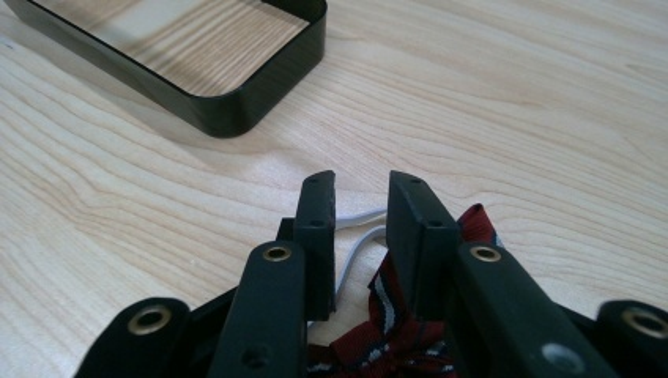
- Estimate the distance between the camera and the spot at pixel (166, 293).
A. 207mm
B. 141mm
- B
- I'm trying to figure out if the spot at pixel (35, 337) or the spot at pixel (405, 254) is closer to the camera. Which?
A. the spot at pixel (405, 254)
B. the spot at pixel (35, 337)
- A
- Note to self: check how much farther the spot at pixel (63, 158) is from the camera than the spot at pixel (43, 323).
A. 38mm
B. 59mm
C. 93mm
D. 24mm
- A
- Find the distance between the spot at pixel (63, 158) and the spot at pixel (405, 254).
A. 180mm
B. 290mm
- A
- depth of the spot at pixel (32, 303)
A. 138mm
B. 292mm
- A
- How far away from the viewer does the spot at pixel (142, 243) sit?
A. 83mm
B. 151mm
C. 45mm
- B
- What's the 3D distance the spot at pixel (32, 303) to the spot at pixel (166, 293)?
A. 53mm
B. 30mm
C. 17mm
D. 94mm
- A
